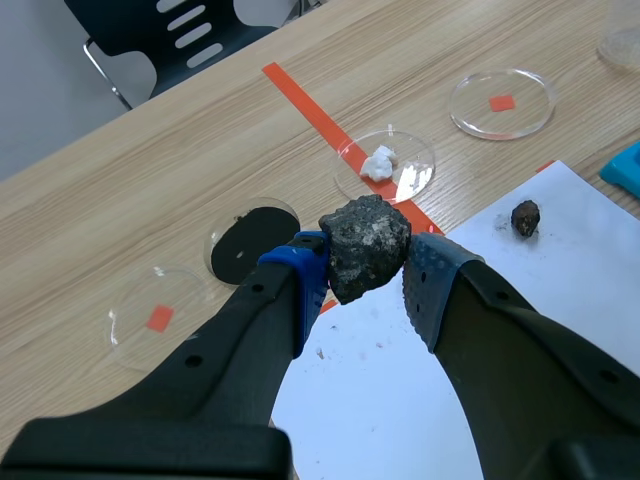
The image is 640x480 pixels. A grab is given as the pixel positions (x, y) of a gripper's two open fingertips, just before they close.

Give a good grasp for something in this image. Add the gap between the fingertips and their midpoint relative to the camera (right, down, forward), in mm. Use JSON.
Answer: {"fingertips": [[498, 230], [549, 216]], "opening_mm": 39, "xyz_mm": [154, -18, 300]}

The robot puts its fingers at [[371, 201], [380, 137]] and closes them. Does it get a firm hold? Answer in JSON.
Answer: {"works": true}

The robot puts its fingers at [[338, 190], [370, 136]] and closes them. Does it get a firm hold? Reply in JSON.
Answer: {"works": false, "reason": "misses"}

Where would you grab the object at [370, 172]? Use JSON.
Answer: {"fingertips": [[354, 197], [404, 139]]}

